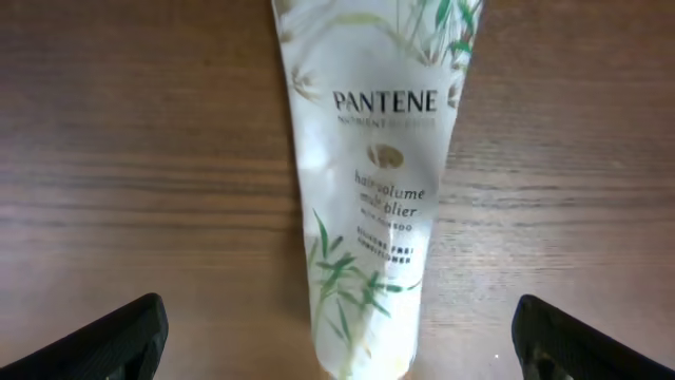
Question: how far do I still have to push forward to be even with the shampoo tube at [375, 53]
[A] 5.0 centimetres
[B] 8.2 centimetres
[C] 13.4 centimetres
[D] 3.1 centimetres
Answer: [D] 3.1 centimetres

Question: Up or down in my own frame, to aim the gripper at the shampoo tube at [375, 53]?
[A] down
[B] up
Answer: [B] up

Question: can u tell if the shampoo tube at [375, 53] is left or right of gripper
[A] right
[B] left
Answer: [A] right

